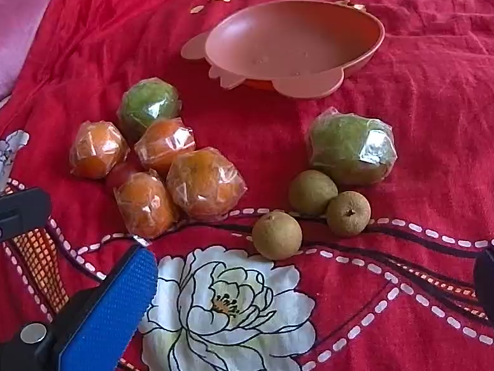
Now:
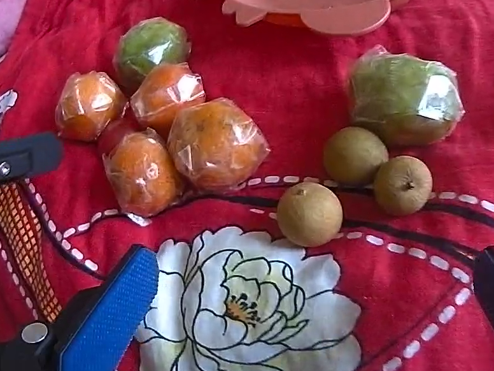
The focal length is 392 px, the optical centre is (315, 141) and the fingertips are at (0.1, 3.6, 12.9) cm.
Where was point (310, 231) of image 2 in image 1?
[277, 246]
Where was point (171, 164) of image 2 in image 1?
[169, 198]
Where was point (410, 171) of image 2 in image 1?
[353, 202]
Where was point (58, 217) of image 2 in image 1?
[72, 238]
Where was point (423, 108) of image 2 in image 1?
[363, 155]
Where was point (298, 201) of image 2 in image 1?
[269, 224]
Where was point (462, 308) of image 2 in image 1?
[393, 302]
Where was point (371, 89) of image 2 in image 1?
[325, 142]
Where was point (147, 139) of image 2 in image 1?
[150, 178]
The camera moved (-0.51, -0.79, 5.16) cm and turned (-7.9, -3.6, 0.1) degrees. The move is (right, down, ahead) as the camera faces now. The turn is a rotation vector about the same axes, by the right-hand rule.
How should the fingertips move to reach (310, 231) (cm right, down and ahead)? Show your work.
Same point in image 1: (277, 246)
Lens distortion: small
Corrected for the turn = (277, 246) rotated by (7.9, 3.6, -0.1) degrees = (303, 190)
Shift in y = 190 - 231 = -41 px
Pixels from centre = 190 - 141 = 49 px
Depth = (focal length * move down - pixels from centre * move ahead) / shift = (392 * (-0.79) - 49 * 5.16) / (-41) = (-309.68 - 252.84) / (-41) = -562.52 / (-41) = 13.7 cm
Right of the camera = (x - centre x) * depth / focal length = (310 - 315) * 13.7 / 392 = -0.2 cm
Down from the camera = (y - centre y) * depth / focal length = (231 - 141) * 13.7 / 392 = 3.1 cm
Offset = (right, down, depth) - fingertips = (-0.2, 3.1, 13.7) - (0.1, 3.6, 12.9) = (-0.3, -0.5, 0.8) cm
Between the fingers? maybe
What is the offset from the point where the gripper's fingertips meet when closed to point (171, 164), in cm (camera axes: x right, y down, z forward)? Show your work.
Same point in image 1: (169, 198)
Lens distortion: too large to triangulate
Depth ~ 16.9 cm
Right of the camera ~ -6.5 cm
Down from the camera ~ 1.1 cm
Offset = (right, down, depth) - fingertips = (-6.5, 1.1, 16.9) - (0.1, 3.6, 12.9) = (-6.6, -2.5, 4.0) cm
Between the fingers? no
